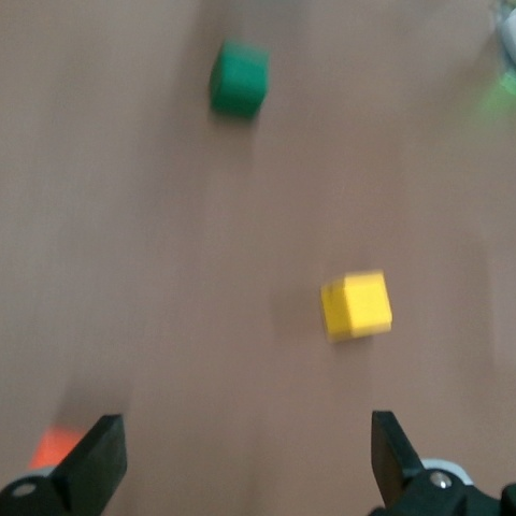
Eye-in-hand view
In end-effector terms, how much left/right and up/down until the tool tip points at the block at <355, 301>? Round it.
0.09 metres right, 0.00 metres up
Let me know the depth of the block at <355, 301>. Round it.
0.41 metres
